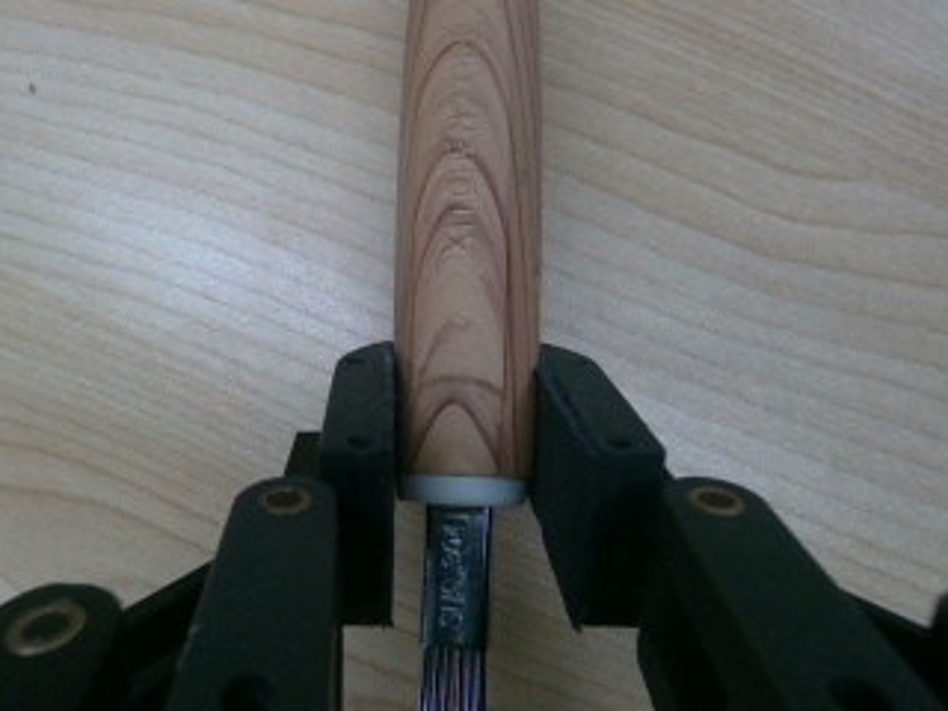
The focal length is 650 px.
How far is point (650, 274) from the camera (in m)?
0.125
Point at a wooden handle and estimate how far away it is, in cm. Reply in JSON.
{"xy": [469, 182], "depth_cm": 8.8}
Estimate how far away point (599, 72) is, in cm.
13.4
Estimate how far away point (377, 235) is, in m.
0.130
